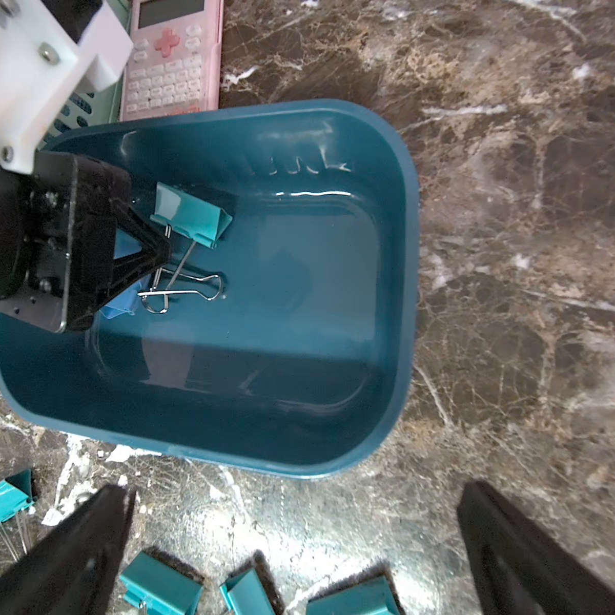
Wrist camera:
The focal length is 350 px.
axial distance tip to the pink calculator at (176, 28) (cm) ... 26
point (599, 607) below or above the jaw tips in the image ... below
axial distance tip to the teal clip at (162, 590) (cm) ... 6
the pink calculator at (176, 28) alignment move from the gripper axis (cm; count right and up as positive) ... (-9, 15)
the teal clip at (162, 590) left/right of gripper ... left
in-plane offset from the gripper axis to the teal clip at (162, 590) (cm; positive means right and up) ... (-8, -16)
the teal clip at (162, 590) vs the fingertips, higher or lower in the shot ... lower
